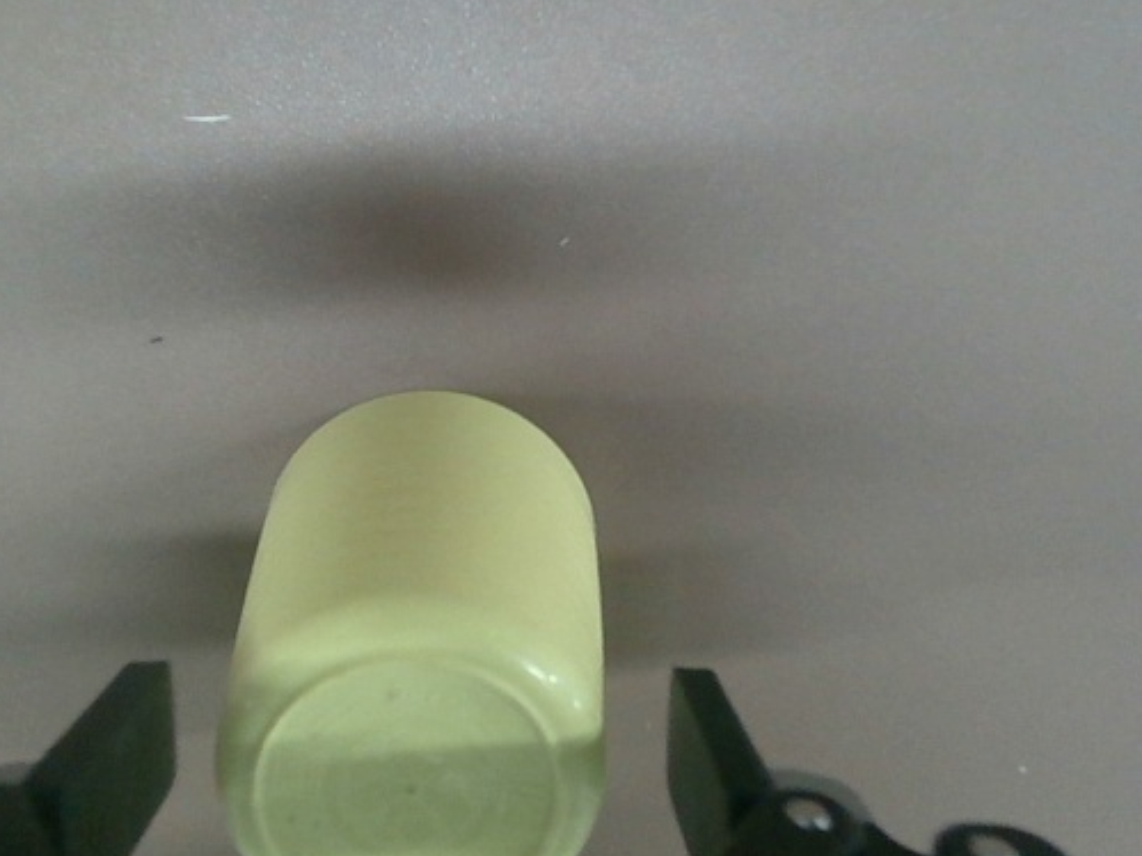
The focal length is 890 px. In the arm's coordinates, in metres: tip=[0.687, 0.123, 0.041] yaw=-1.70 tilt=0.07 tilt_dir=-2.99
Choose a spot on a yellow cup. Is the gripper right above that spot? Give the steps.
Yellow cup: pixel (415, 667)
Spot straight below the gripper: (430, 692)
Error right in the image ≈ 0.000 m
Error up in the image ≈ 0.027 m
Image right, in the arm's axes = (cos(yaw), sin(yaw)) = (cos(-1.70), sin(-1.70)) = (-0.129, -0.992)
Image up, in the arm's axes = (-sin(yaw), cos(yaw)) = (0.992, -0.129)
Move = error right × image right + error up × image up = 0.000 × (-0.129, -0.992) + 0.027 × (0.992, -0.129) = (0.027, -0.003) m
Target = tip + move = (0.687, 0.123) + (0.027, -0.003) = (0.714, 0.120) m
Distance to move = √(0.027² + (-0.003)²) = 0.027 m
Lined up (within 0.02 m)? 0.027 ≥ 0.02, so no
